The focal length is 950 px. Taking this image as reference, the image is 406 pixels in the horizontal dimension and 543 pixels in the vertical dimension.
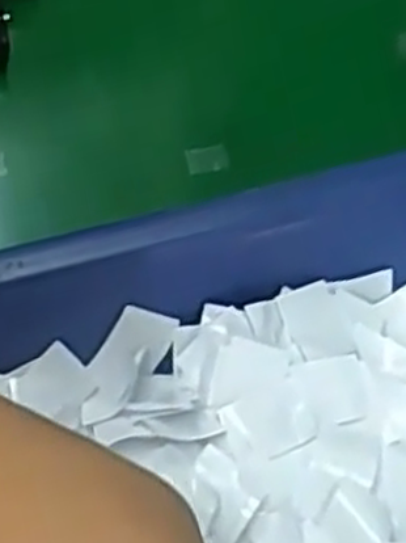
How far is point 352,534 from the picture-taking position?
223 mm

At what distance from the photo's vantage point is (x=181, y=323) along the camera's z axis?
0.241 meters

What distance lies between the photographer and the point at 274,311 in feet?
0.791

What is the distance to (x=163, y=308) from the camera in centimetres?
23.9

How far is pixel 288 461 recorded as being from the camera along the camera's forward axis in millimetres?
232

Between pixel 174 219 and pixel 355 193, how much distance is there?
47 millimetres

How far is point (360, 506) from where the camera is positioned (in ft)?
0.733

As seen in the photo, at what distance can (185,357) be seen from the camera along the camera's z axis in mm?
242

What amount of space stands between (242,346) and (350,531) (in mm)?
48

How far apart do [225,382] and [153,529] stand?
123 mm

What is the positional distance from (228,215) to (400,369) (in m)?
0.057

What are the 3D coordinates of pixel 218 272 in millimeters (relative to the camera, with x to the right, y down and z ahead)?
(4, 0, 238)

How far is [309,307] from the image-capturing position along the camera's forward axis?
0.244 metres

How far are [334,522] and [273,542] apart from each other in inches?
0.58

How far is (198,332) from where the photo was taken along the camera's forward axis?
0.792ft

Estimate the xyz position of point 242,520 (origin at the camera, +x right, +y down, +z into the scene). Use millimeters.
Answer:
(9, 55, 223)

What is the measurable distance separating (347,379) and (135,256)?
59 millimetres

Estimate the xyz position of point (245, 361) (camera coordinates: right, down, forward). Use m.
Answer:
(0.010, 0.021, 0.237)
